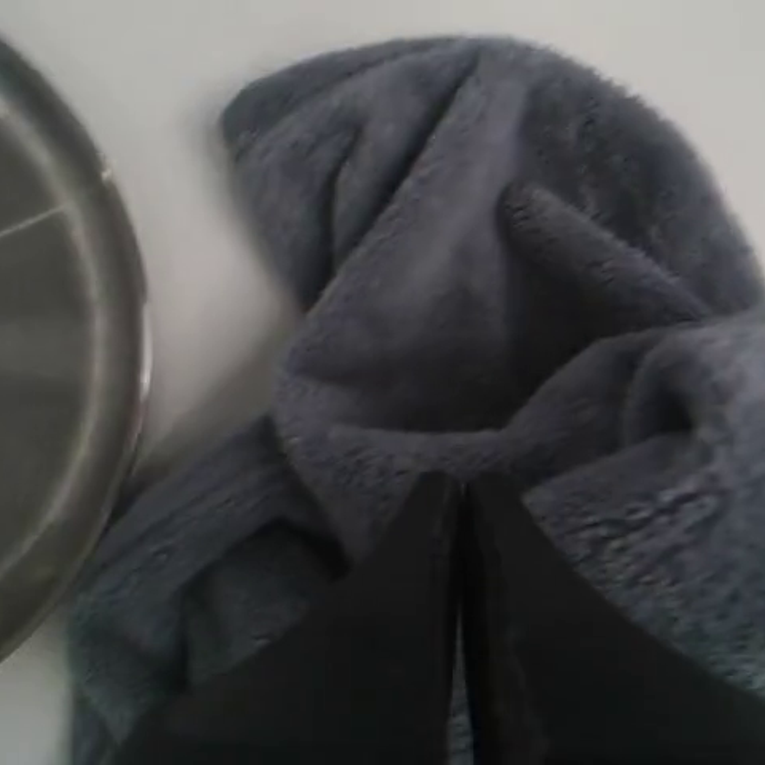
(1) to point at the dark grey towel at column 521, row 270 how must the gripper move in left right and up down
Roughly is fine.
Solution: 2 cm right, 1 cm up.
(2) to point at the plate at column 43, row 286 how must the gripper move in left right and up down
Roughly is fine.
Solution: 13 cm left, 1 cm up.
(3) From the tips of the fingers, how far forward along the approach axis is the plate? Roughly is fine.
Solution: 14 cm.
